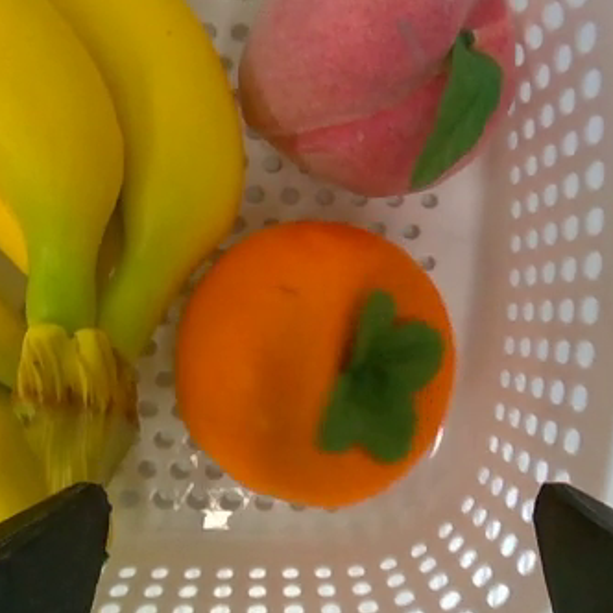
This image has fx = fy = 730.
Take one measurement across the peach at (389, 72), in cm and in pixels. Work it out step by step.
Real size ~ 7.9 cm
Opposite edges: (240, 72), (516, 72)
Size in the image = 516 - 240 = 276 px
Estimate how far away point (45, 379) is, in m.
0.166
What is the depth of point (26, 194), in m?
0.166
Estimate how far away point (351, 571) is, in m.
0.239
